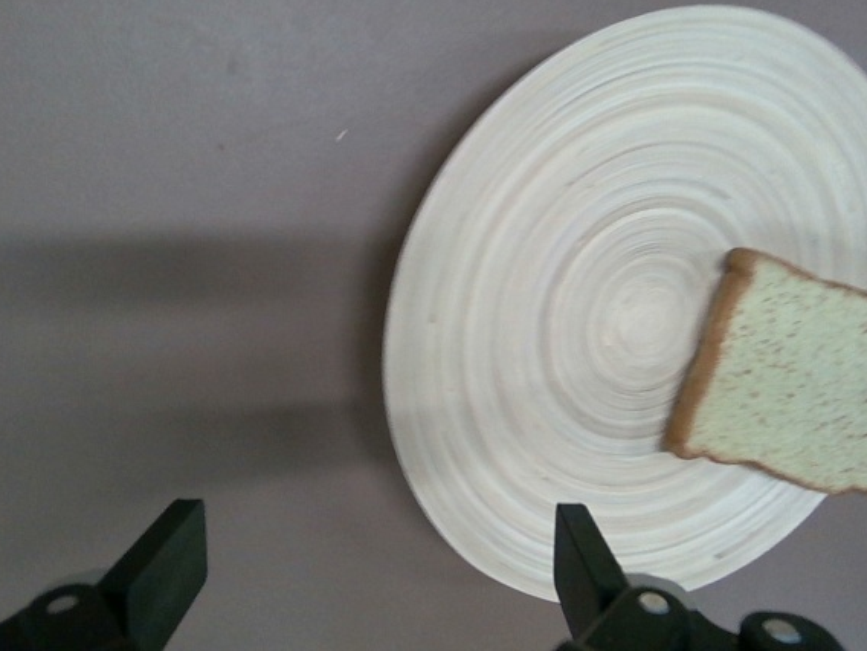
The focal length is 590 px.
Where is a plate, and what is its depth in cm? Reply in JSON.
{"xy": [538, 315], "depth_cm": 28.6}
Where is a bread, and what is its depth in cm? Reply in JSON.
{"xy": [805, 376], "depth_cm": 30.7}
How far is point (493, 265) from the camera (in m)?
0.265
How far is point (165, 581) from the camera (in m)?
0.128
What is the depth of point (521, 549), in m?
0.294
